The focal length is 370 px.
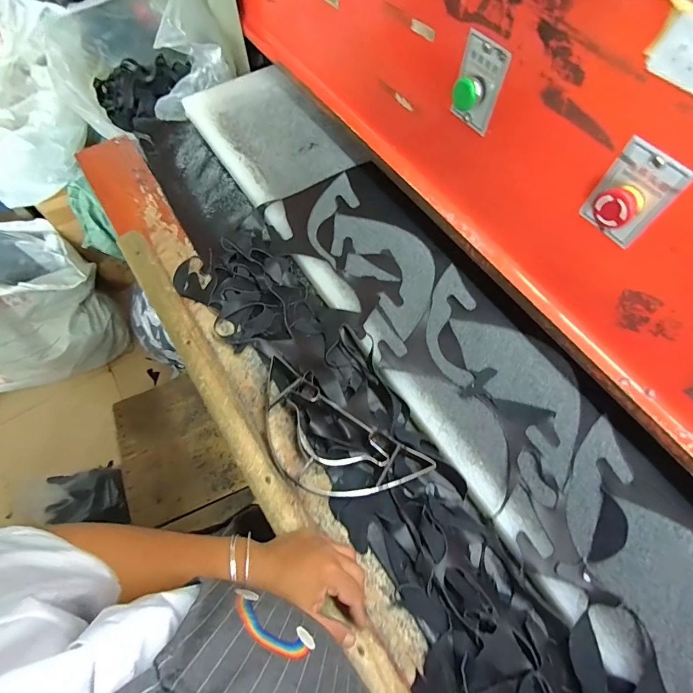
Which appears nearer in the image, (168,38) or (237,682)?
(237,682)

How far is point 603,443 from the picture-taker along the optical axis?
494 mm

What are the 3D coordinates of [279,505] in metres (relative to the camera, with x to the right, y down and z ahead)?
(-0.080, 0.189, 0.445)

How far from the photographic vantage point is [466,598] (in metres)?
0.418

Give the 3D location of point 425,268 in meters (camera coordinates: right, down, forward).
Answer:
(0.130, -0.129, 0.616)

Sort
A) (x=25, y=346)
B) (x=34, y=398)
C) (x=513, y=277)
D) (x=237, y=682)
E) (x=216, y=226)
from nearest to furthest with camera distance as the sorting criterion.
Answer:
1. (x=237, y=682)
2. (x=513, y=277)
3. (x=216, y=226)
4. (x=25, y=346)
5. (x=34, y=398)

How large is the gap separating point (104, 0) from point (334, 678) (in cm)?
132.8

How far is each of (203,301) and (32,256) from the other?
4.195 ft

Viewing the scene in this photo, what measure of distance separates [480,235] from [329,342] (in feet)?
0.912

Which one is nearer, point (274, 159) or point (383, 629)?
point (383, 629)

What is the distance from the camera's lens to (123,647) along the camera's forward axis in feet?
0.585

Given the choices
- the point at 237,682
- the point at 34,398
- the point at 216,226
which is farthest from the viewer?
the point at 34,398

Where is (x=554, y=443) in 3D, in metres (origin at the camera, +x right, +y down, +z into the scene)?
(0.275, 0.128, 0.495)

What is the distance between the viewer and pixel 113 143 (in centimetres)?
77.3

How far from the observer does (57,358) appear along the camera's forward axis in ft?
4.708

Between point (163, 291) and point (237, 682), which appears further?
point (163, 291)

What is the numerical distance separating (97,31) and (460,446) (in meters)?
1.260

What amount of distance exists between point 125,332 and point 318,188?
1.346 metres

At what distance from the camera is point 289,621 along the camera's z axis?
0.262 m

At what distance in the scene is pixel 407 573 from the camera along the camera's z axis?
0.446m

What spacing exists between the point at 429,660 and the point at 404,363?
1.134 ft

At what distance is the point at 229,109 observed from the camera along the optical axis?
78.9 centimetres

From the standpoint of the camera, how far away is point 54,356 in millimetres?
1415
